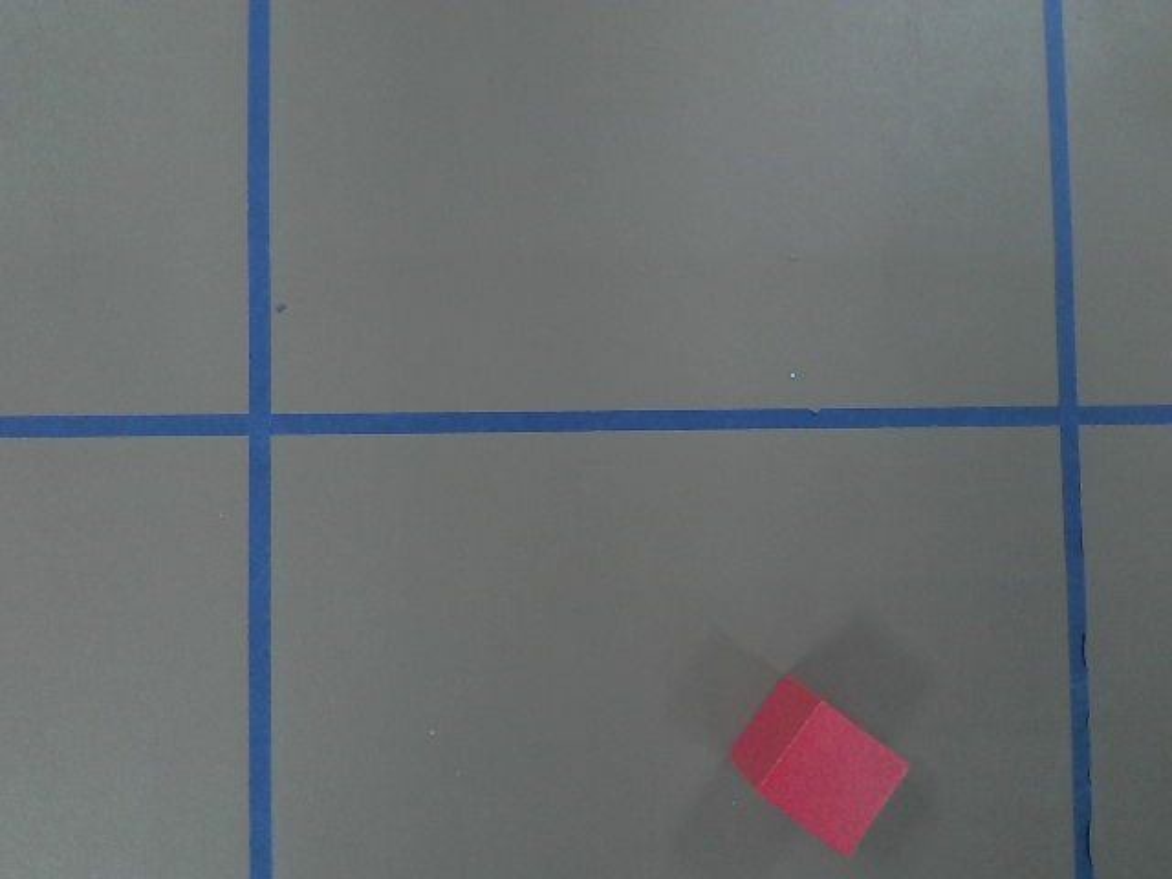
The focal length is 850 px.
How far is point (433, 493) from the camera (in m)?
0.408
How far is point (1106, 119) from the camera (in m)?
0.443
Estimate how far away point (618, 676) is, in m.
0.413
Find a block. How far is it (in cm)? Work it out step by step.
Position in the image: (812, 760)
Edge pixels: (783, 810), (850, 720)
Size in pixels = sqrt((850 - 783)**2 + (810 - 720)**2) = 112 px
Actual size ~ 4.8 cm
Distance = focal length * actual size / size in pixels = 850 * 4.8 / 112 = 36.4 cm
